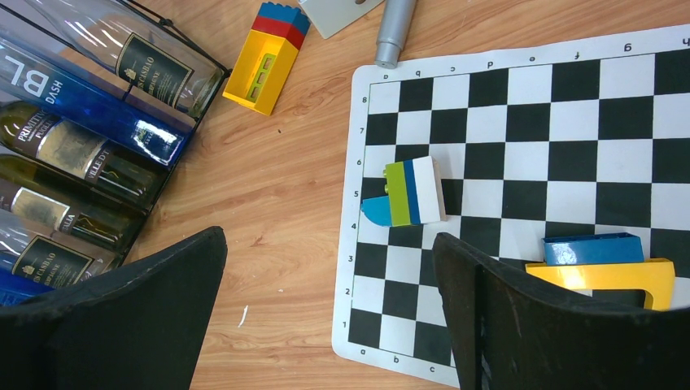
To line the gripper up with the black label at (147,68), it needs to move 23.7 centimetres left.
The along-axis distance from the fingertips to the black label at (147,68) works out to 31.4 centimetres.
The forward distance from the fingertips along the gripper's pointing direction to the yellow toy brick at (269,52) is 37.6 centimetres.
